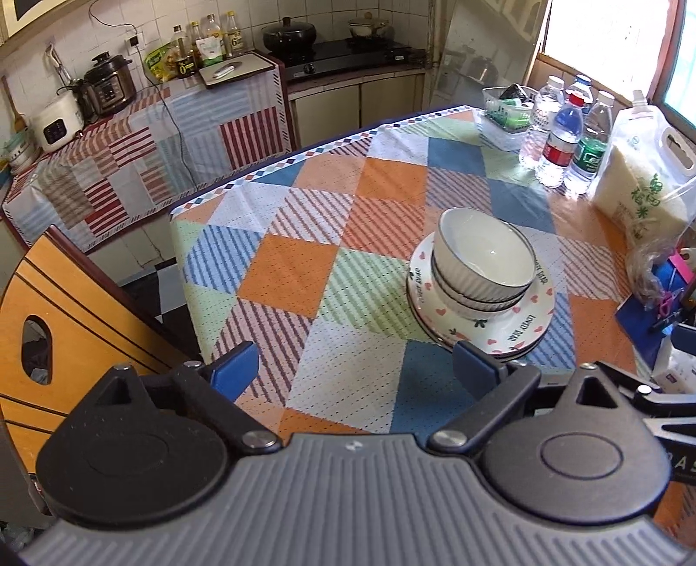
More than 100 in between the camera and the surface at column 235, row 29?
No
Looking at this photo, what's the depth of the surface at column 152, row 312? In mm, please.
1352 mm
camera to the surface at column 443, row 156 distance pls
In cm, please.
63.9 cm
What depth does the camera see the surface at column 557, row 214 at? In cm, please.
52.3 cm
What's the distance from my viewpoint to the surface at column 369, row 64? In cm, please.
134.6 cm
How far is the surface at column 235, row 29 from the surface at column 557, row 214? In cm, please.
155.8 cm
